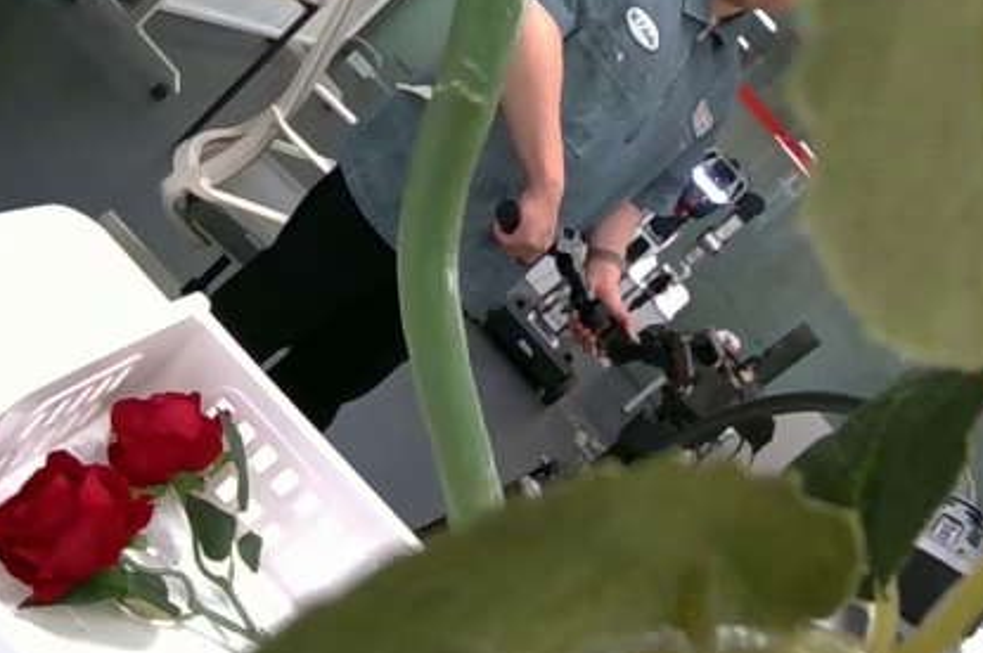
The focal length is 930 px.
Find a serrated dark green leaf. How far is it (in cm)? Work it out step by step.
Position in the image: (211, 528)
Edge pixels: (204, 499), (225, 559)
Size in pixels = √((225 − 204)² + (559 − 499)²) = 64 px
True size ≈ 4.5 cm
Depth = focal length × true size / size in pixels = 930 × 4.5 / 64 = 65.4 cm
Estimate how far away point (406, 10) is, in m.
5.811
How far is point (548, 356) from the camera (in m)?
4.590
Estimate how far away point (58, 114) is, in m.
2.638
